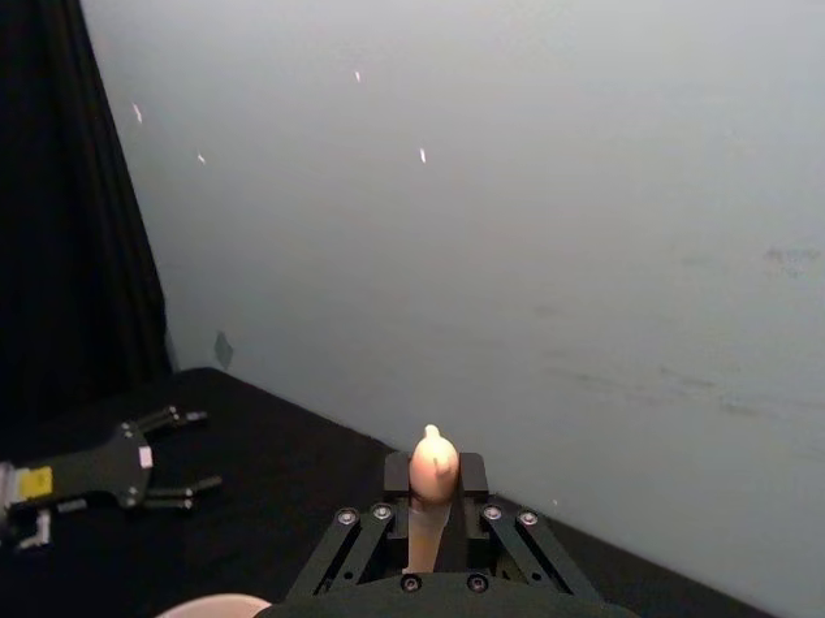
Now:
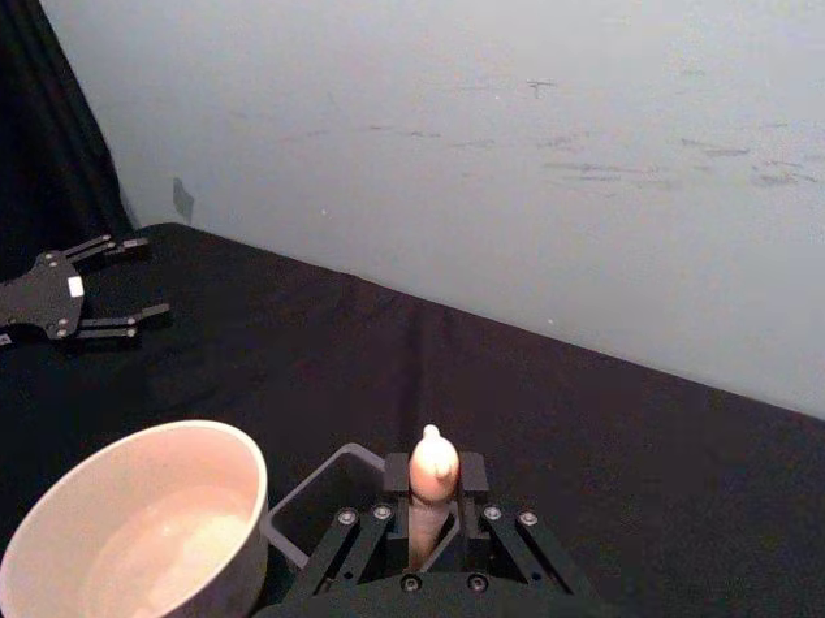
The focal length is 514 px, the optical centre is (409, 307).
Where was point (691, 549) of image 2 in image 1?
out of view
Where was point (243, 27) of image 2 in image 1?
[301, 229]
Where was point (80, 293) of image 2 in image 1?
[148, 464]
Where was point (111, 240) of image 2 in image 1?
[175, 412]
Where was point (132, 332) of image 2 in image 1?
[189, 503]
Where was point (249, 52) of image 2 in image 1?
[303, 247]
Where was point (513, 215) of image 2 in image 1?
[522, 408]
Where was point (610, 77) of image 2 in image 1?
[601, 314]
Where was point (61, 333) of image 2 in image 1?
[131, 502]
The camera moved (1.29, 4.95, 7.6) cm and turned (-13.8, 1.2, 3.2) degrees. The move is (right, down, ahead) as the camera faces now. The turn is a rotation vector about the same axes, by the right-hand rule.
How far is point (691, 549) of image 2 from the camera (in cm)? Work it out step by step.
Same point in image 1: out of view, so can't triangulate
Depth ≈ 30.0 cm
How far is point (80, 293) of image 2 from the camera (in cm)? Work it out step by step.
Same point in image 1: (148, 464)
Lens distortion: small
Corrected for the turn = (148, 464) rotated by (13.8, -1.2, -3.2) degrees = (152, 350)
Shift in x = 152 − 80 = 72 px
Pixels from centre = 152 − 409 = -257 px
Depth = (focal length × move right − pixels from centre × move ahead) / shift = (514 × 1.29 − (-257) × 7.6) / 72 = (663.06 − (-1953.2)) / 72 = 2616.26 / 72 = 36.3 cm
